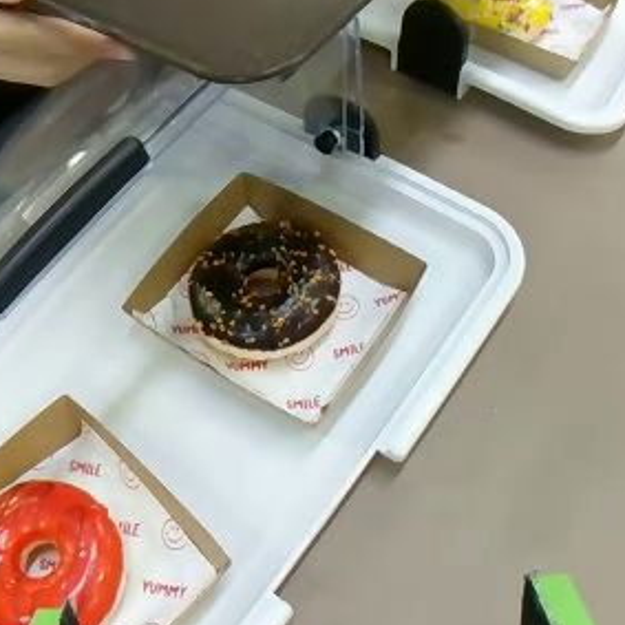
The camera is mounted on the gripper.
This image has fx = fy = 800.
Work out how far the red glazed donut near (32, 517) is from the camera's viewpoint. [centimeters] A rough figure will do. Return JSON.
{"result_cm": 42}
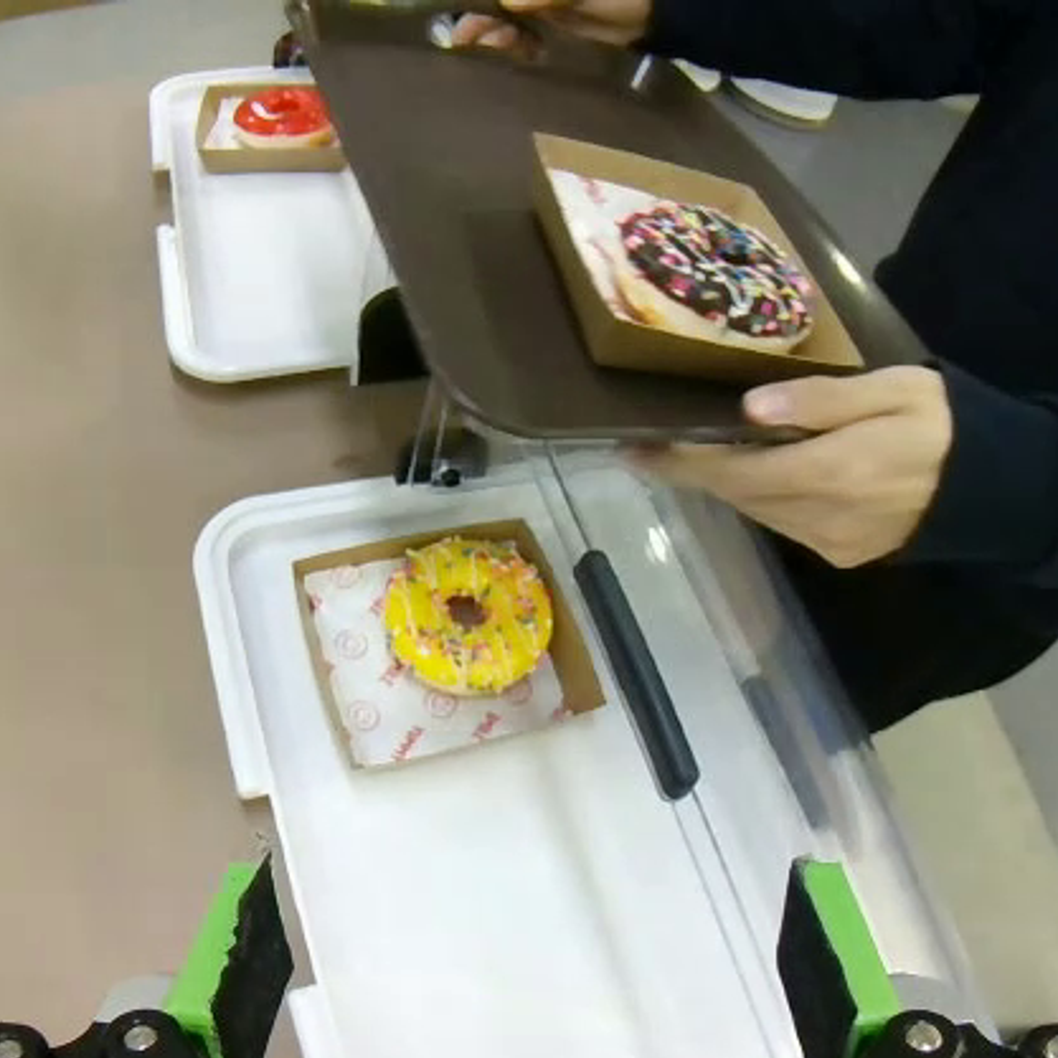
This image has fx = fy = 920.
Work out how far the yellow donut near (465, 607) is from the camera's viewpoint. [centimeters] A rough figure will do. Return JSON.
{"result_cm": 51}
